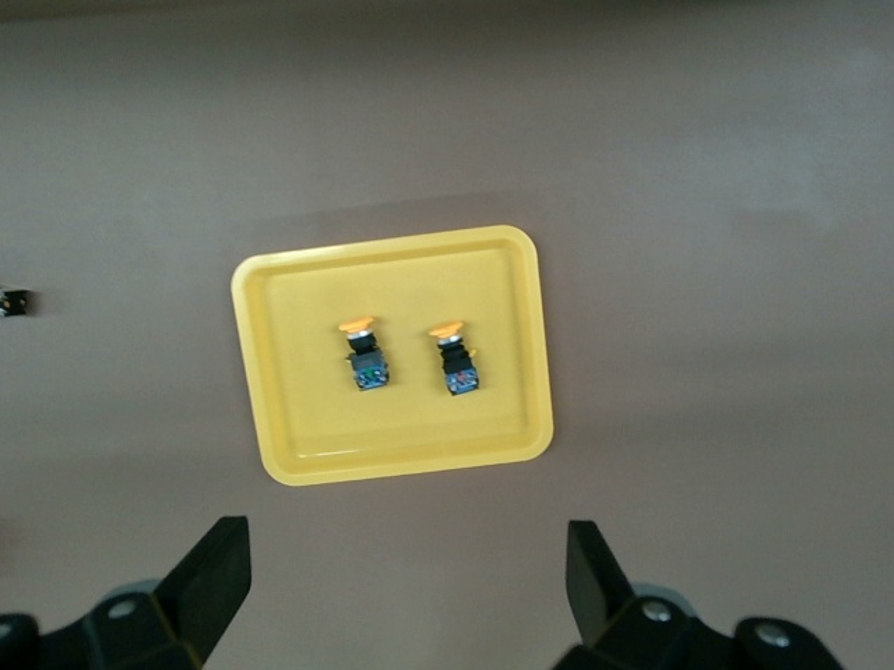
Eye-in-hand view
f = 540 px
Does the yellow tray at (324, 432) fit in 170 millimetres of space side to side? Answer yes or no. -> no
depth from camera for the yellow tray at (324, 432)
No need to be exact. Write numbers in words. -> six hundred forty-one millimetres
